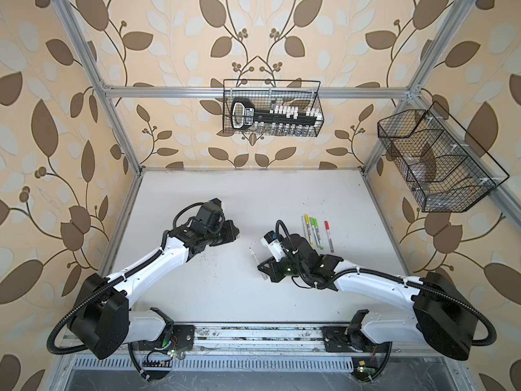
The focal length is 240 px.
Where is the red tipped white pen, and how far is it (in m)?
(329, 234), 0.983 m
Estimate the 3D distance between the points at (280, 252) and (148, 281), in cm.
40.6
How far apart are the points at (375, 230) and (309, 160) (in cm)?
45.0
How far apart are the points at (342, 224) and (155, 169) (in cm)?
94.3
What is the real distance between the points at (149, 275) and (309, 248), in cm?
41.0
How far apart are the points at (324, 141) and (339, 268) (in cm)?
72.4
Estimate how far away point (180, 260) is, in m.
0.567
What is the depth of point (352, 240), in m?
0.967
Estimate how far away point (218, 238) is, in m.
0.713
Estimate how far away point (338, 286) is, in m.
0.584
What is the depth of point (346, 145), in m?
1.153
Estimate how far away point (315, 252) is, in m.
0.663
